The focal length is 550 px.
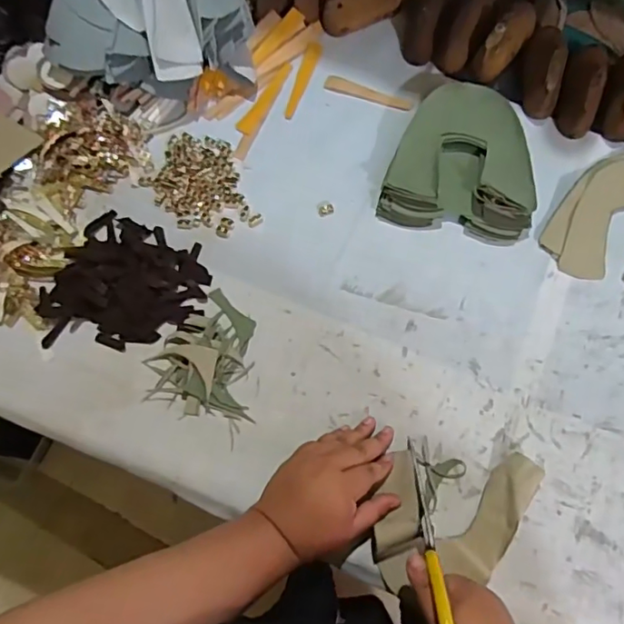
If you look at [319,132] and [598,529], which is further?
[319,132]

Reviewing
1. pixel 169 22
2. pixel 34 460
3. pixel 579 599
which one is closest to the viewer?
pixel 579 599

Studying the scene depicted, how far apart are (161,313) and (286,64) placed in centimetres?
36.4

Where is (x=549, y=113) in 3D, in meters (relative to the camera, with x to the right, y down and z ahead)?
(0.292, -0.244, 0.655)

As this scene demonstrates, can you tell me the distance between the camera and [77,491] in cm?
128.9

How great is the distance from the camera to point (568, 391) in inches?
22.04

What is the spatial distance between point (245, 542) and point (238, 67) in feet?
1.731

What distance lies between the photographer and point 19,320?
23.95 inches

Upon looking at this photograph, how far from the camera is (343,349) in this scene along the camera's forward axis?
58.8 cm

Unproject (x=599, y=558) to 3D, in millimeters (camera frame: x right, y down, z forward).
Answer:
(275, 235, 508)

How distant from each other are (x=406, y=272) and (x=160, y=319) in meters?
0.272

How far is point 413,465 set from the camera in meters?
0.530

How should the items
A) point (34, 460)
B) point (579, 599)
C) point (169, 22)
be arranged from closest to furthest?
point (579, 599), point (169, 22), point (34, 460)

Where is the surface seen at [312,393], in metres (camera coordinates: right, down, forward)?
(0.001, 0.085, 0.573)

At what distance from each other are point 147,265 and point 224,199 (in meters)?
0.121

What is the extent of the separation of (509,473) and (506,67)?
1.642 feet

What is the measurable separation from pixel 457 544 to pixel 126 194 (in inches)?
20.59

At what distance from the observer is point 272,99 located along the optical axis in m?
0.696

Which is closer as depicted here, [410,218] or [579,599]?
[579,599]

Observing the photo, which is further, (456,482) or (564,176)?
(564,176)

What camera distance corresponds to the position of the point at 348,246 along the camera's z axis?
626mm

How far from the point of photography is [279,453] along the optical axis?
0.552m

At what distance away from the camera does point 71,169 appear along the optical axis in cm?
66.2
